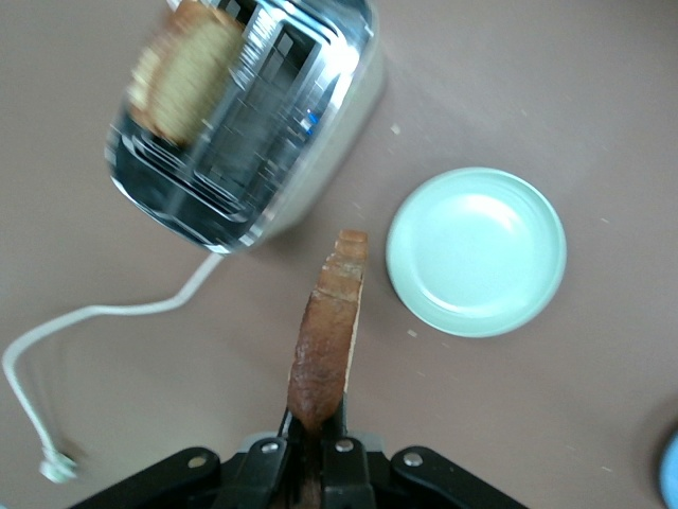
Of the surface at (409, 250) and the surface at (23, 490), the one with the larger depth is the surface at (23, 490).
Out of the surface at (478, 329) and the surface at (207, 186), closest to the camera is the surface at (207, 186).
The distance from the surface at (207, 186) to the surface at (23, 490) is 70 cm.
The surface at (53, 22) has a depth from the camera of 50 cm.
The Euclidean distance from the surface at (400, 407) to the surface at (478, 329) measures 15 cm.
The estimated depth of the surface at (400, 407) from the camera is 55 cm.
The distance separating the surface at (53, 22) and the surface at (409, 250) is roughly 52 cm.
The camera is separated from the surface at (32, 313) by 60 cm.
